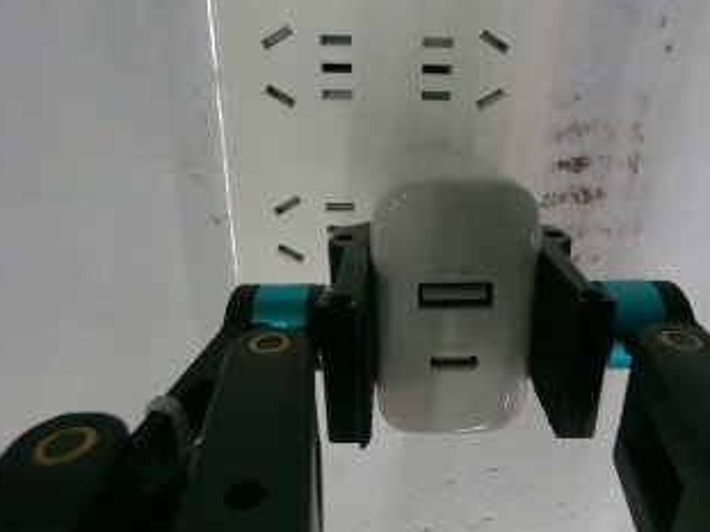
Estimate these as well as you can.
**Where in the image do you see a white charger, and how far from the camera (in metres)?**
457,316, 0.095 meters

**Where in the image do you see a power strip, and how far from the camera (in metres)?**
386,117, 0.129 meters

